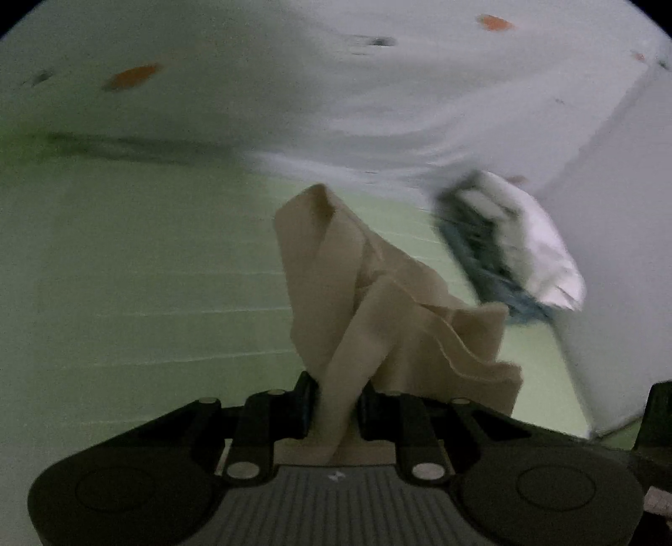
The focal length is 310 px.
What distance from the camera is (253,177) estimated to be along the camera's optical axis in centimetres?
37.4

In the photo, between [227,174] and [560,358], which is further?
[560,358]

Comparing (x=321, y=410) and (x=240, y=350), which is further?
(x=240, y=350)

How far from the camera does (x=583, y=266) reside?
644 mm

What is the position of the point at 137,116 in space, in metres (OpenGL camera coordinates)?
(-0.235, 0.200, -0.263)

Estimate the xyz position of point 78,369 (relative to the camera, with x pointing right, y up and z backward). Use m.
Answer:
(-0.178, -0.054, -0.150)

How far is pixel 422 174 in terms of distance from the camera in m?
0.566

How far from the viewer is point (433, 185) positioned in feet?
2.003

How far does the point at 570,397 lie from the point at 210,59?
799mm

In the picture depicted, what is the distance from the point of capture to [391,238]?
450mm

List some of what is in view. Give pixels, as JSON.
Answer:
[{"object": "beige cloth", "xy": [378, 302]}]

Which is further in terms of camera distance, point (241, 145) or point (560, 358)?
point (560, 358)

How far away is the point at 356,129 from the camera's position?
411 mm

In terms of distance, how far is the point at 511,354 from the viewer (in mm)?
431

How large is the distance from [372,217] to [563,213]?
0.622 metres

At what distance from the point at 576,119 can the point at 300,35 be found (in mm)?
685

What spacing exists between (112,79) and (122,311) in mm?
252

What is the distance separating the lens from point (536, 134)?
0.537m
